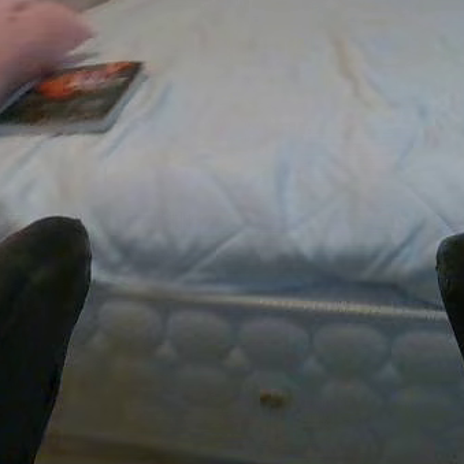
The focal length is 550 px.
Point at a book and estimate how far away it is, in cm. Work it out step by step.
Pixel: (77, 99)
Edge pixels: (9, 102), (132, 95)
Apparent size = √((132 - 9)² + (102 - 95)²) = 123 px
Physical size ≈ 14.9 cm
Depth = focal length × physical size / apparent size = 550 × 14.9 / 123 = 66.6 cm
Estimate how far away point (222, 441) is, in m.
0.56
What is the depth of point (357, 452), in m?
0.52
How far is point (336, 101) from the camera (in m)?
0.62
